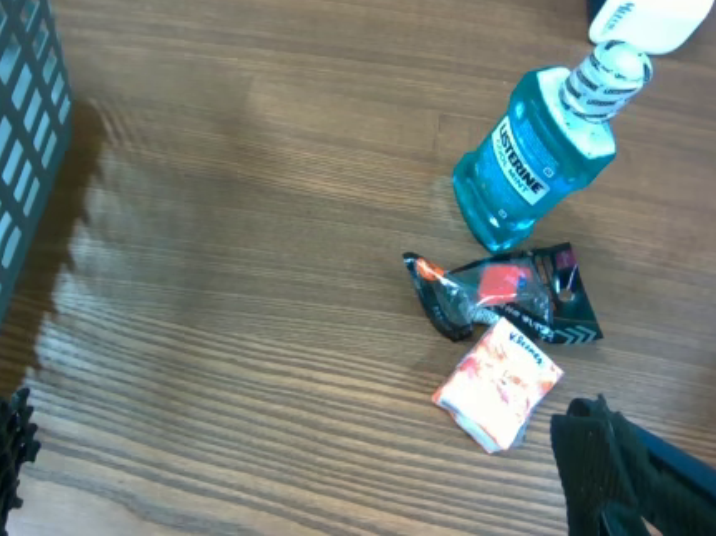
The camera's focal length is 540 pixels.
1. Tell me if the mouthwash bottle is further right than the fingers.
yes
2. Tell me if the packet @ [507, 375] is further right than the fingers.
yes
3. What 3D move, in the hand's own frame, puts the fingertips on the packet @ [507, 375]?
right by 13.9 cm, then down by 16.0 cm, then forward by 20.3 cm
